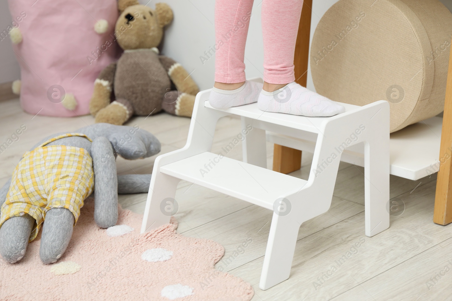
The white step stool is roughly 0.39 m across.
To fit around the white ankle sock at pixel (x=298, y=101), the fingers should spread 0.06 m.
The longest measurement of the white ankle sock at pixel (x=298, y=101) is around 0.16 m.
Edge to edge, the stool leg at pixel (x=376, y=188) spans 0.05 m.
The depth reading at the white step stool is 1.28 m.
